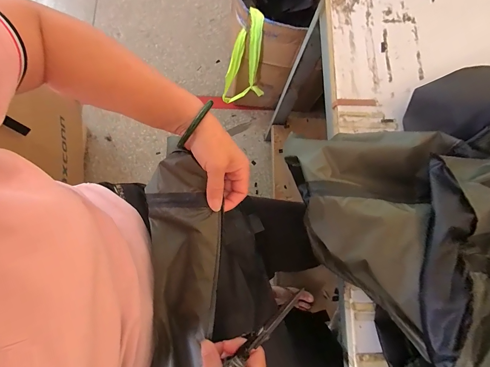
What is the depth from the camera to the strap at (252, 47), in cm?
91.1
